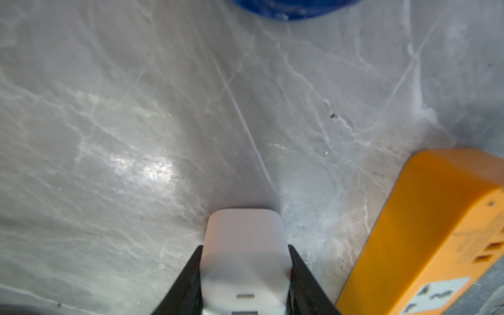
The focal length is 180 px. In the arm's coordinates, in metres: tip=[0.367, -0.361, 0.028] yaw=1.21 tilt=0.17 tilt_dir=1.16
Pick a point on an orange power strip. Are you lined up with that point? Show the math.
Orange power strip: at (436, 231)
Going straight down, the gripper lands at: (246, 254)
Error right in the image ≈ 0.090 m
Error up in the image ≈ 0.017 m
Image right, in the arm's axes = (cos(yaw), sin(yaw)) = (cos(1.21), sin(1.21)) = (0.353, 0.936)
Image up, in the arm's axes = (-sin(yaw), cos(yaw)) = (-0.936, 0.353)
Move = error right · image right + error up · image up = 0.090 · (0.353, 0.936) + 0.017 · (-0.936, 0.353) = (0.016, 0.090) m
New position = tip + move = (0.367, -0.361) + (0.016, 0.090) = (0.383, -0.271) m
Length of the move = √(0.016² + 0.090²) = 0.091 m
Lined up (within 0.02 m)? 0.091 ≥ 0.02, so no
